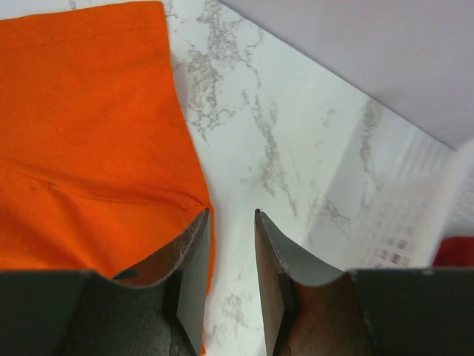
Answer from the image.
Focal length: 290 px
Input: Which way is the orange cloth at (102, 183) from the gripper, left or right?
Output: left
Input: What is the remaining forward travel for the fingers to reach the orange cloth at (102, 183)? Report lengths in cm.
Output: 6.0cm
